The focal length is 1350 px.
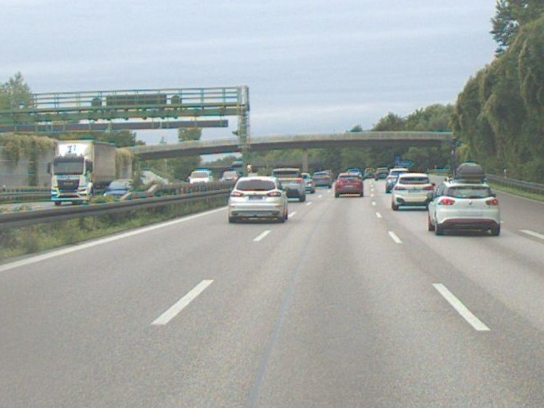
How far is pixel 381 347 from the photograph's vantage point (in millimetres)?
12241

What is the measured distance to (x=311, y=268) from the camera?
22662 millimetres

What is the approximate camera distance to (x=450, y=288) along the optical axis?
18570mm

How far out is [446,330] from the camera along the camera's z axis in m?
13.6

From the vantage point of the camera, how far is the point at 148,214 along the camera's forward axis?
44.0m

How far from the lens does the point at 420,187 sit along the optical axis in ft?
185

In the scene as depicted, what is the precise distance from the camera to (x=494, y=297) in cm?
1738
